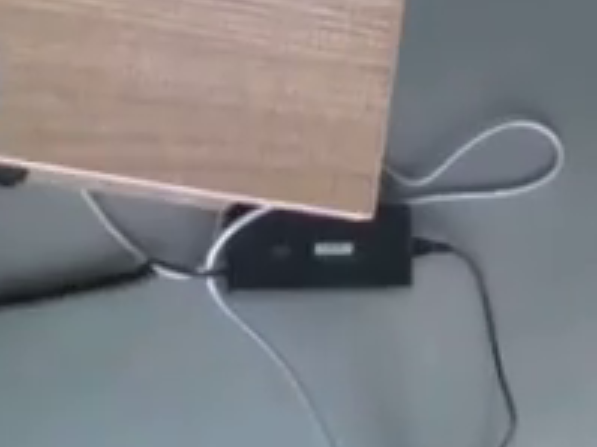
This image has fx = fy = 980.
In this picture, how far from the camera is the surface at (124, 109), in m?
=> Estimated at 0.368 meters.
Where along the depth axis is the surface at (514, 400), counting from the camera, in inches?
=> Roughly 45.4 inches from the viewpoint.
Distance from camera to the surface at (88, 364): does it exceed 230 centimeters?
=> no
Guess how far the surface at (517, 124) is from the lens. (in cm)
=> Roughly 115.1 centimeters from the viewpoint.
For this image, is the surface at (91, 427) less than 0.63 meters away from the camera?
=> no
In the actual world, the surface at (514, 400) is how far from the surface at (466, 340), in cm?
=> About 9.6 centimeters, straight-line.
